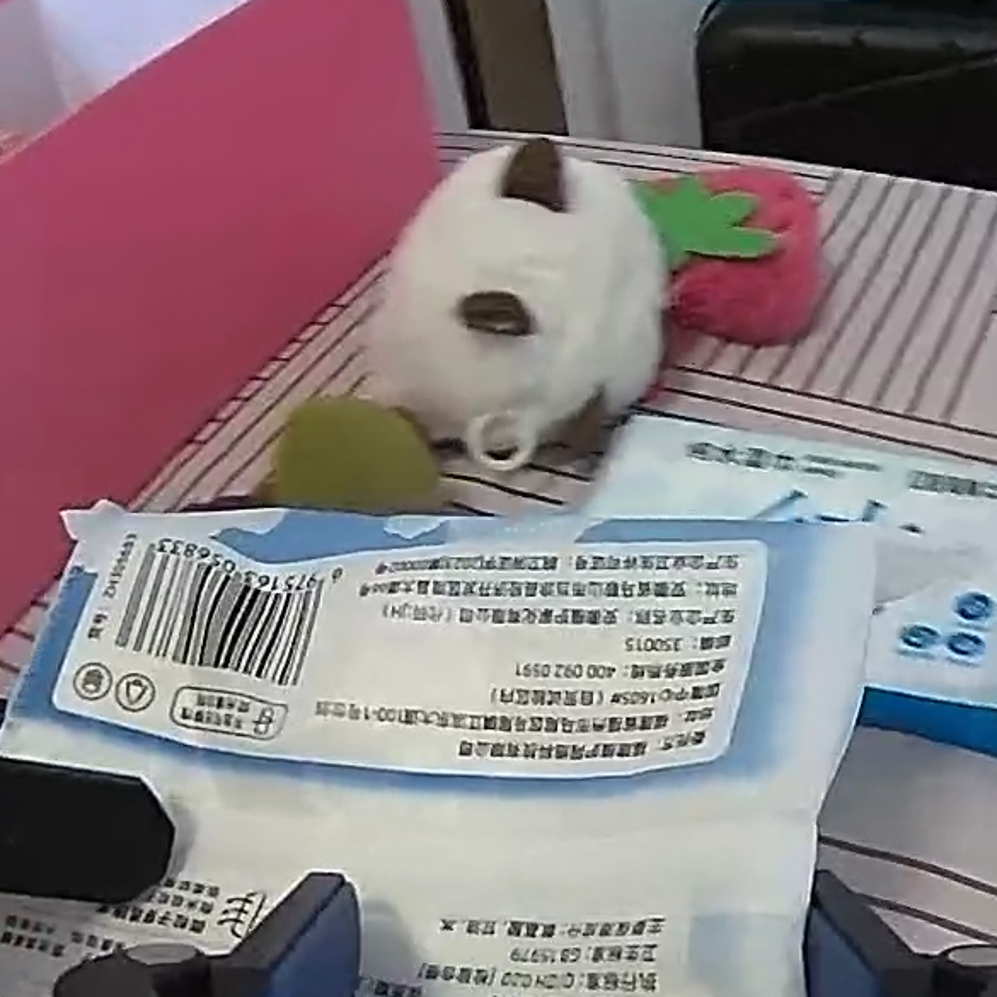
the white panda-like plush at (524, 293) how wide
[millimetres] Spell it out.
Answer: seventy-five millimetres
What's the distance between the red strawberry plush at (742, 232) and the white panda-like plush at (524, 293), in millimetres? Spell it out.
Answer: eighty-two millimetres
